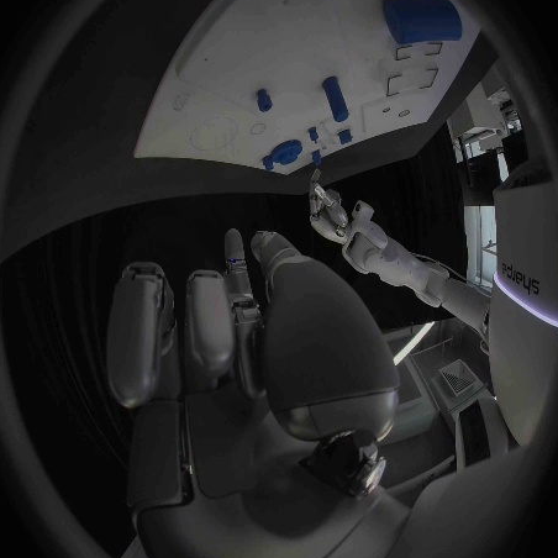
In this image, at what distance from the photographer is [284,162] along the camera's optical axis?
0.291 m

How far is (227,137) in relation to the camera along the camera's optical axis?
187 mm

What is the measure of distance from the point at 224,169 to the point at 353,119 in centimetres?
24.9

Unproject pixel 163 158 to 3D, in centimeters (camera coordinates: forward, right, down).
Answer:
(16.9, -15.7, -13.3)

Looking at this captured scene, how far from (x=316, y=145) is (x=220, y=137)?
0.689 ft

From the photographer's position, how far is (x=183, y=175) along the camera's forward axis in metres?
0.239

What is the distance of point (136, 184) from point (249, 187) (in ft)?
1.047

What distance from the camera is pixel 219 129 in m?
0.162

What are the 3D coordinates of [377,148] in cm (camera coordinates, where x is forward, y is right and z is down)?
(38.6, 29.5, -30.7)

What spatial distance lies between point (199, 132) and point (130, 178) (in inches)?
4.83

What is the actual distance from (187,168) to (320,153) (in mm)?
296

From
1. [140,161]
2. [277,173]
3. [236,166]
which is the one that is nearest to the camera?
[140,161]

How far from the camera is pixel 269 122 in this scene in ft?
0.614

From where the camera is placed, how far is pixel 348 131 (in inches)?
9.46

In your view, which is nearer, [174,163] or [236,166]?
[174,163]

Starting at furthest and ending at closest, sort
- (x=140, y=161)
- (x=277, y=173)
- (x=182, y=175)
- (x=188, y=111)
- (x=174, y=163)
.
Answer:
(x=277, y=173), (x=182, y=175), (x=174, y=163), (x=140, y=161), (x=188, y=111)

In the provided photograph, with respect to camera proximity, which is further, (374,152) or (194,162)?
(374,152)

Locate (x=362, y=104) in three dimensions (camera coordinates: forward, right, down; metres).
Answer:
(0.179, 0.129, -0.211)

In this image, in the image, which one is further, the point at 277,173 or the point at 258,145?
the point at 277,173

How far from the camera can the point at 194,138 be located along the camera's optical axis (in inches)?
6.25

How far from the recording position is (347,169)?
1.882 ft

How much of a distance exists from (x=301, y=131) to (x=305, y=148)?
76mm

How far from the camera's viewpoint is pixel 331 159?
1.379 feet
